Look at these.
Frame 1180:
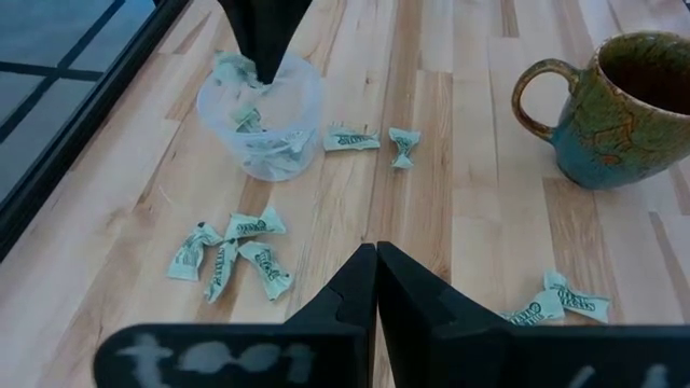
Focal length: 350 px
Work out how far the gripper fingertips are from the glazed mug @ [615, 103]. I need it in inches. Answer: 9.8
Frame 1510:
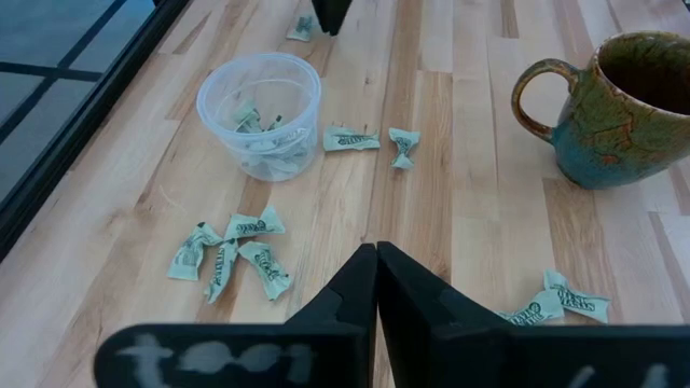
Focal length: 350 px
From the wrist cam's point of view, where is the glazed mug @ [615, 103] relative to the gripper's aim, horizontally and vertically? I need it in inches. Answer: right: 7.2; up: 1.4
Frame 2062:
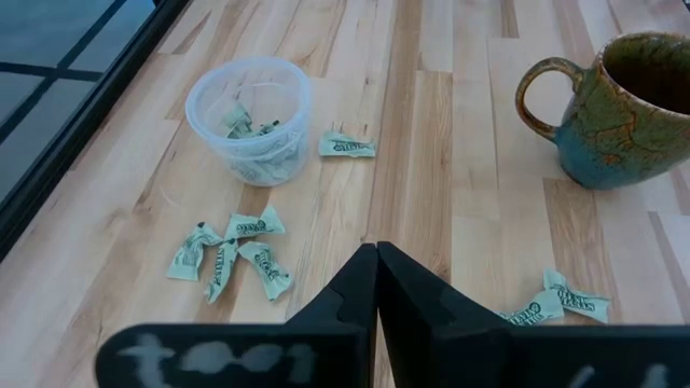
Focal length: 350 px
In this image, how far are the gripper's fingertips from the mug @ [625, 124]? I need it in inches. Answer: 9.9
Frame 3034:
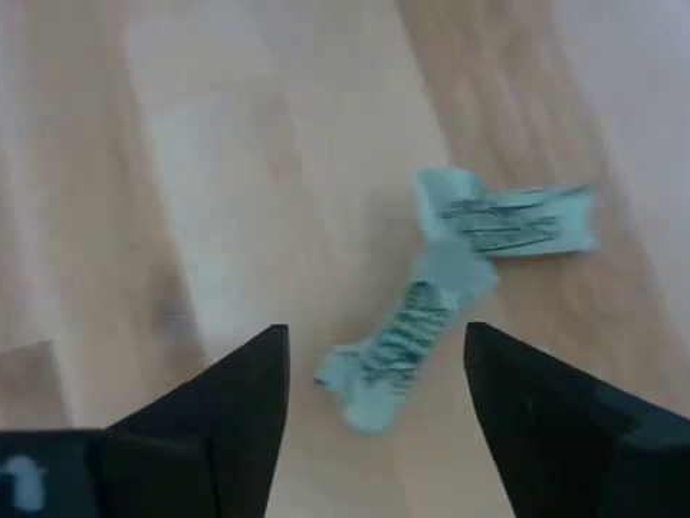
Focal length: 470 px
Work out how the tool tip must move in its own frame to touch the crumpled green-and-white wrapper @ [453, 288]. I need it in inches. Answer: right: 0.8; up: 0.2; forward: 0.8
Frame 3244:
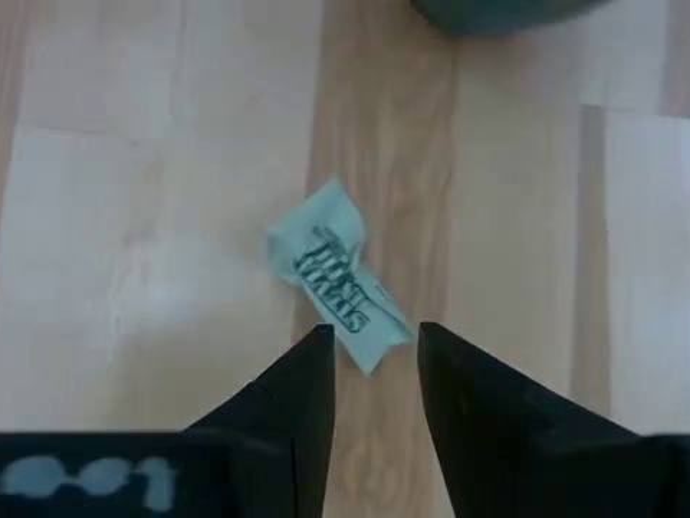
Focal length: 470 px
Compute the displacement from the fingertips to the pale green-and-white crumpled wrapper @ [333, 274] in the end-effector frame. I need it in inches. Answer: left: 0.5; up: 0.2; forward: 1.2
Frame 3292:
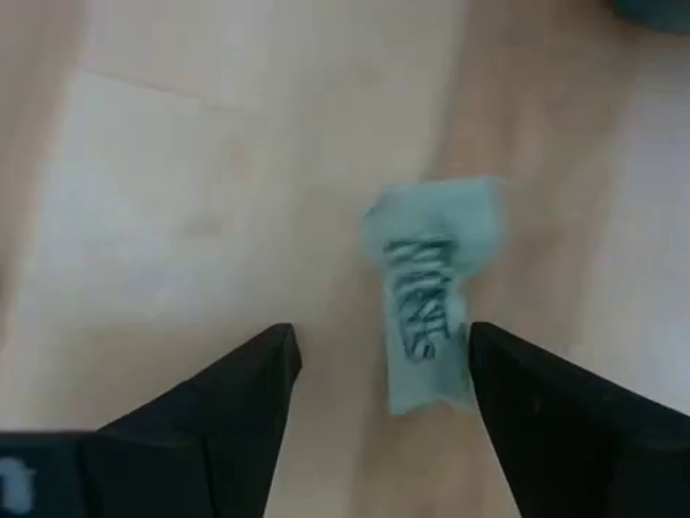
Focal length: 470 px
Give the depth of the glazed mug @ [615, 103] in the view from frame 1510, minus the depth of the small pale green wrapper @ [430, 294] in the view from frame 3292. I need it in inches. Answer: 5.8
